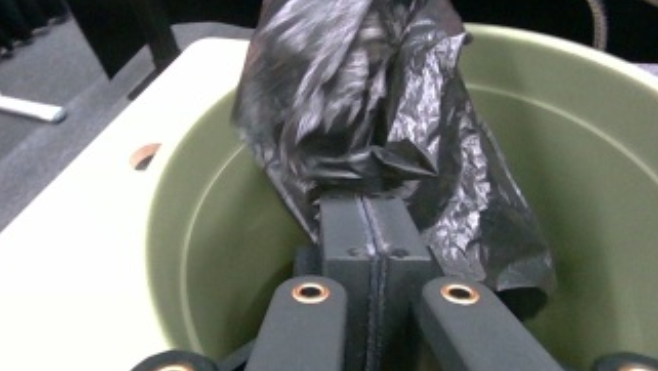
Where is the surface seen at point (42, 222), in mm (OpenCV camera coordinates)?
(-284, 37, 431)

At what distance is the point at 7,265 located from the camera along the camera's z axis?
397 millimetres

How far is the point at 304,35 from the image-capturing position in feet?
0.519

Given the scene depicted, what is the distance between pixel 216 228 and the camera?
0.209 meters

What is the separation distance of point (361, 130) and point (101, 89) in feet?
6.367

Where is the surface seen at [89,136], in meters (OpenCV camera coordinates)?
(-0.872, -0.179, 1.592)

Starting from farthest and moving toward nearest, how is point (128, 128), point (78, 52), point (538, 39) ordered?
point (78, 52) → point (128, 128) → point (538, 39)

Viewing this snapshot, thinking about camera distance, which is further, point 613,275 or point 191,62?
point 191,62

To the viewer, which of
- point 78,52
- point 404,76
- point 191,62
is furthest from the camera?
point 78,52

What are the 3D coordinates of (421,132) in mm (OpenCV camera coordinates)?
(30, -18, 148)

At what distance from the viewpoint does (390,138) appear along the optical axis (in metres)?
0.145

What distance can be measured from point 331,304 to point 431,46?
12.4cm

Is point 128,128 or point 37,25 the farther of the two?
point 37,25

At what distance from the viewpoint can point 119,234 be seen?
16.22 inches

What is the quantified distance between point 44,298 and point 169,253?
0.919 ft

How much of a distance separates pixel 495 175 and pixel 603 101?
0.091 metres

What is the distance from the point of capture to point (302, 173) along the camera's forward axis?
0.142 m

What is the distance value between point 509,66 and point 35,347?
0.389 meters

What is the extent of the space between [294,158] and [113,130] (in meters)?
0.459

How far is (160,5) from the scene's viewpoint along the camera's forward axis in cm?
156.1

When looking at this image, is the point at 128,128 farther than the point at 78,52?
No

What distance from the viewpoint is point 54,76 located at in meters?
1.907

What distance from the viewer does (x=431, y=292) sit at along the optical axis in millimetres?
73
